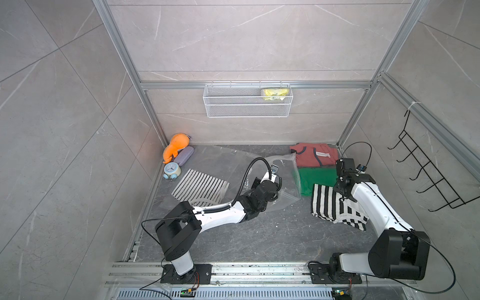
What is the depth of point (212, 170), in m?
1.102
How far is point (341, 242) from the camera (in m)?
0.831
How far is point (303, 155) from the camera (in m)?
1.146
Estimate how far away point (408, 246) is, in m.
0.451
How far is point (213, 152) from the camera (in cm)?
118.6
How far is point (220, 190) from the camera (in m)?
0.992
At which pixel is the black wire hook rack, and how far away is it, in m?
(436, 179), 0.659 m
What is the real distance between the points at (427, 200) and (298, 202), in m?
0.496
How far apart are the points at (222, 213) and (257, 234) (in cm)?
39.7
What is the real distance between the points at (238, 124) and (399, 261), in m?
0.950
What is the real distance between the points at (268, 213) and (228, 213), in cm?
42.2
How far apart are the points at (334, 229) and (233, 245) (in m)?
0.488
